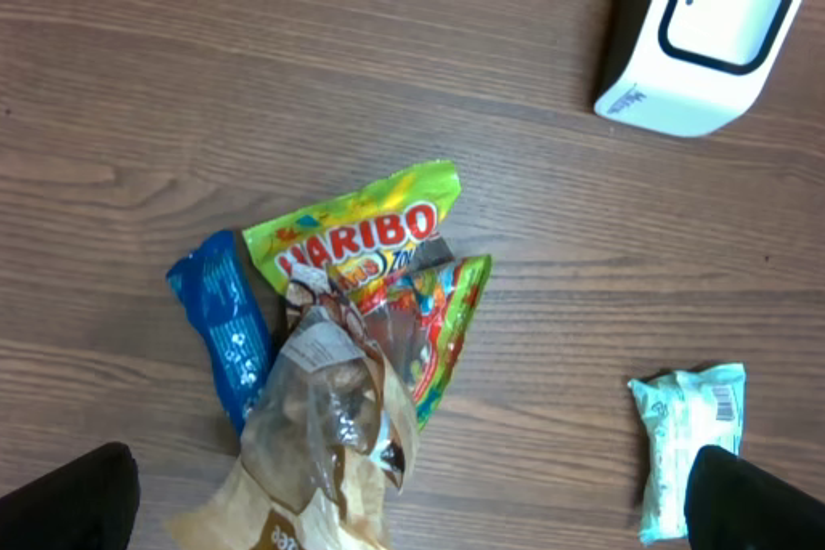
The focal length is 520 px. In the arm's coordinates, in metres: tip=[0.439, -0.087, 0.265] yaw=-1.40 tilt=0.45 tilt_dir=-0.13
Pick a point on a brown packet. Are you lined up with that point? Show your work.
Brown packet: pixel (291, 521)
Spot straight below the gripper: (354, 339)
Error right in the picture ≈ -0.032 m
Error up in the picture ≈ -0.093 m
Picture right, in the arm's axes = (cos(yaw), sin(yaw)) = (cos(-1.40), sin(-1.40)) = (0.170, -0.985)
Picture up, in the arm's axes = (-sin(yaw), cos(yaw)) = (0.985, 0.170)
Move = error right × picture right + error up × picture up = -0.032 × (0.170, -0.985) + (-0.093) × (0.985, 0.170) = (-0.097, 0.016) m
New position = tip + move = (0.439, -0.087) + (-0.097, 0.016) = (0.342, -0.071) m
Length of the move = √((-0.097)² + 0.016²) = 0.098 m
Lined up (within 0.02 m)? 0.098 ≥ 0.02, so no
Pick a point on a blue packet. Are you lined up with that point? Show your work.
Blue packet: pixel (204, 275)
Spot straight below the gripper: (354, 339)
Error right in the picture ≈ -0.085 m
Error up in the picture ≈ 0.035 m
Picture right, in the arm's axes = (cos(yaw), sin(yaw)) = (cos(-1.40), sin(-1.40)) = (0.170, -0.985)
Picture up, in the arm's axes = (-sin(yaw), cos(yaw)) = (0.985, 0.170)
Move = error right × picture right + error up × picture up = -0.085 × (0.170, -0.985) + 0.035 × (0.985, 0.170) = (0.020, 0.090) m
New position = tip + move = (0.439, -0.087) + (0.020, 0.090) = (0.459, 0.003) m
Length of the move = √(0.020² + 0.090²) = 0.092 m
Lined up (within 0.02 m)? 0.092 ≥ 0.02, so no
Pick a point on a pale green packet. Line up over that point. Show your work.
Pale green packet: pixel (689, 403)
Spot straight below the gripper: (354, 339)
Error right in the picture ≈ 0.236 m
Error up in the picture ≈ -0.052 m
Picture right, in the arm's axes = (cos(yaw), sin(yaw)) = (cos(-1.40), sin(-1.40)) = (0.170, -0.985)
Picture up, in the arm's axes = (-sin(yaw), cos(yaw)) = (0.985, 0.170)
Move = error right × picture right + error up × picture up = 0.236 × (0.170, -0.985) + (-0.052) × (0.985, 0.170) = (-0.011, -0.241) m
New position = tip + move = (0.439, -0.087) + (-0.011, -0.241) = (0.428, -0.328) m
Length of the move = √((-0.011)² + (-0.241)²) = 0.241 m
Lined up already (within 0.02 m)? 0.241 ≥ 0.02, so no
